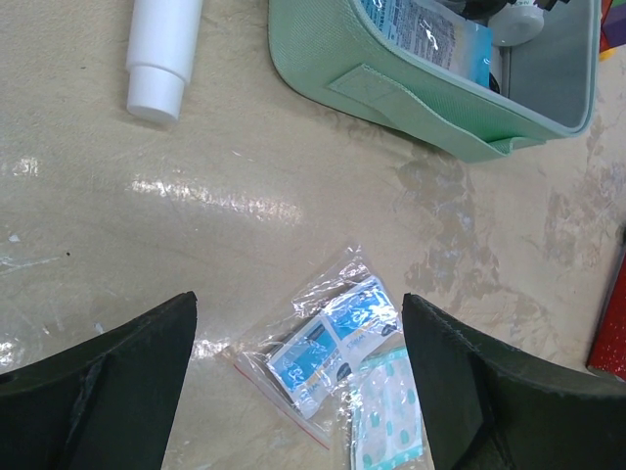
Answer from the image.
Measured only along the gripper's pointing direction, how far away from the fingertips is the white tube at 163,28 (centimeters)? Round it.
Around 12cm forward.

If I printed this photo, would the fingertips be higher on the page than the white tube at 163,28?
No.

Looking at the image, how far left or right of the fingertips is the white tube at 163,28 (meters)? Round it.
0.07m left, approximately.

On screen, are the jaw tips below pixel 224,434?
No.

